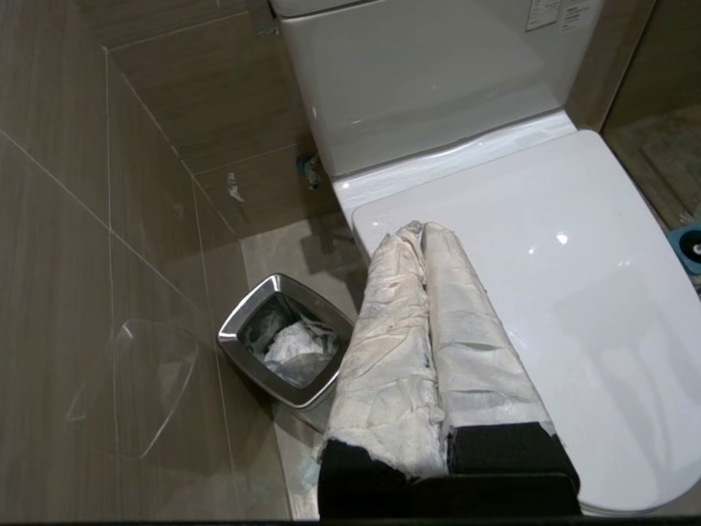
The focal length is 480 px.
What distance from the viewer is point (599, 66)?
3.329 feet

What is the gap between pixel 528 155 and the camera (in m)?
0.700

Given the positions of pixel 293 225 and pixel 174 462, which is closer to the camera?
pixel 174 462

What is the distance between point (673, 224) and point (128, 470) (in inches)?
43.65

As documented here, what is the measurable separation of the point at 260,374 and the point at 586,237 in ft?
1.750

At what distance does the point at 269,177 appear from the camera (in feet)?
3.550

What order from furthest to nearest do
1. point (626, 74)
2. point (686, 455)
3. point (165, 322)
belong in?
point (626, 74), point (165, 322), point (686, 455)

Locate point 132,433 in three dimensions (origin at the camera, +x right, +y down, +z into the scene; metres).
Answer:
(-0.222, 0.174, 0.487)

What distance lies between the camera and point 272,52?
0.817m

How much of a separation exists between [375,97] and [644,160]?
0.819m

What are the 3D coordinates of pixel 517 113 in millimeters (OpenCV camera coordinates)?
(266, -238, 743)

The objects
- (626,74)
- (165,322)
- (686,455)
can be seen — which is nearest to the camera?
(686,455)

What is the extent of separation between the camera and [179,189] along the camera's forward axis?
90.2cm

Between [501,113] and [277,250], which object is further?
[277,250]

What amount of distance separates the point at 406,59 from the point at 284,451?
802 mm

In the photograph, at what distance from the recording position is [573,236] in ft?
2.063

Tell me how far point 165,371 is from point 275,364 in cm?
22.7

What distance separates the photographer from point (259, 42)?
796 millimetres

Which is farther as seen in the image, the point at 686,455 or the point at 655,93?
the point at 655,93

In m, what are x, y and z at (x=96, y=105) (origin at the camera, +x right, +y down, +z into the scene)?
(-0.337, -0.209, 0.642)

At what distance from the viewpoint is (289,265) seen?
1.200 m

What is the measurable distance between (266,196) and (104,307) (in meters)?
0.665

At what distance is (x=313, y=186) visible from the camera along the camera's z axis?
3.549ft
